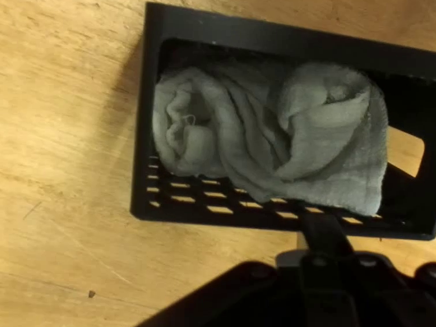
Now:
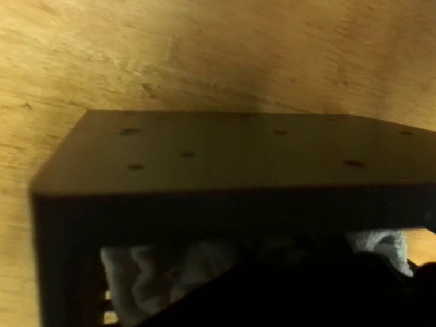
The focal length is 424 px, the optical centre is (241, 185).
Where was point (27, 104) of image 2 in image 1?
[97, 4]
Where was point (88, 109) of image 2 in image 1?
[140, 13]
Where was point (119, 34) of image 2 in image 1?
out of view
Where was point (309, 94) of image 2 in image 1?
[307, 24]
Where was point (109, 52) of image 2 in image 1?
out of view
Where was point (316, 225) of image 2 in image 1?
on the gripper
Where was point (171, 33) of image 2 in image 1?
out of view
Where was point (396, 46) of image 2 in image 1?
out of view
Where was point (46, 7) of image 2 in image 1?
out of view
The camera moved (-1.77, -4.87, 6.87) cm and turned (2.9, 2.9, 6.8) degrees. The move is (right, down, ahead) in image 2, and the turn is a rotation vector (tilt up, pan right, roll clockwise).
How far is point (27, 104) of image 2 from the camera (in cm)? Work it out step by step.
In image 1: (97, 4)
Lens distortion: small
Corrected for the turn = (97, 4) rotated by (-2.9, -2.9, -6.8) degrees = (56, 45)
Disparity in y = 45 - 104 = -59 px
Pixels from centre = 45 - 185 = -140 px
Depth = (focal length × move down - pixels from centre × move ahead) / disparity = (424 × (-4.87) - (-140) × 6.87) / (-59) = (-2064.88 - (-961.8)) / (-59) = -1103.08 / (-59) = 18.7 cm
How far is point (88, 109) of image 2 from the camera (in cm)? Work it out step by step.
In image 1: (140, 13)
Lens distortion: small
Corrected for the turn = (140, 13) rotated by (-2.9, -2.9, -6.8) degrees = (101, 49)
Disparity in y = 49 - 109 = -60 px
Pixels from centre = 49 - 185 = -136 px
Depth = (focal length × move down - pixels from centre × move ahead) / disparity = (424 × (-4.87) - (-136) × 6.87) / (-60) = (-2064.88 - (-934.32)) / (-60) = -1130.56 / (-60) = 18.8 cm
